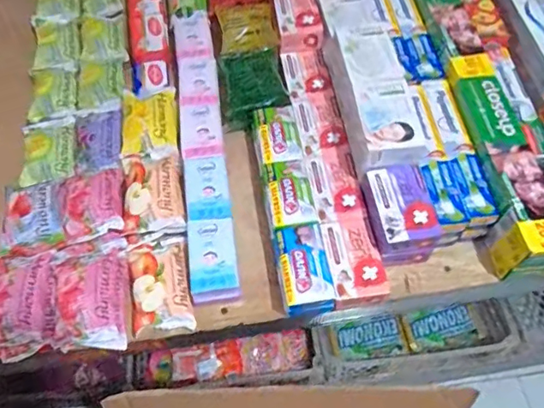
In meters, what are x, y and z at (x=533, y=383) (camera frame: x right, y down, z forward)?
(0.625, 0.430, 1.271)

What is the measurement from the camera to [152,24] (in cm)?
73.8

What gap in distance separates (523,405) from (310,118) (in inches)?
39.64

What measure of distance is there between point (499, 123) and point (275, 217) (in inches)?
10.59

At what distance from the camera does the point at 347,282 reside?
0.532m

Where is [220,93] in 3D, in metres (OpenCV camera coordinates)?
(-0.066, -0.143, 0.664)

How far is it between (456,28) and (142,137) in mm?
411

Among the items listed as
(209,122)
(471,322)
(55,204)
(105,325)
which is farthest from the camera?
(471,322)

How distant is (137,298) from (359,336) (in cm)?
73.3

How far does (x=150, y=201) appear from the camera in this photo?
56.7cm

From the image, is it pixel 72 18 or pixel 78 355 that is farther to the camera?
pixel 78 355

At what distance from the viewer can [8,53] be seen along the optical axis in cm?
75.2

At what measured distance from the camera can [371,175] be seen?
561mm

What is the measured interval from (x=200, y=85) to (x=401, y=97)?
9.97 inches

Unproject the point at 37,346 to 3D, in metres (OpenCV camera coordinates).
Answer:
(-0.238, 0.145, 0.515)

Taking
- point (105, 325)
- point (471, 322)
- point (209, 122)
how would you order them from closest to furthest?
point (105, 325) < point (209, 122) < point (471, 322)

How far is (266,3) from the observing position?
71.8 centimetres

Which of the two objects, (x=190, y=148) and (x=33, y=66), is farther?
(x=33, y=66)

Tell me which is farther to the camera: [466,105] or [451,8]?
[451,8]

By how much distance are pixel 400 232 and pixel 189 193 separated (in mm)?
233

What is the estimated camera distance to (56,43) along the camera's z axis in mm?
730

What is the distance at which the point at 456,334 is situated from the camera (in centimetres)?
118.1

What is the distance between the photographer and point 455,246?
58.4cm
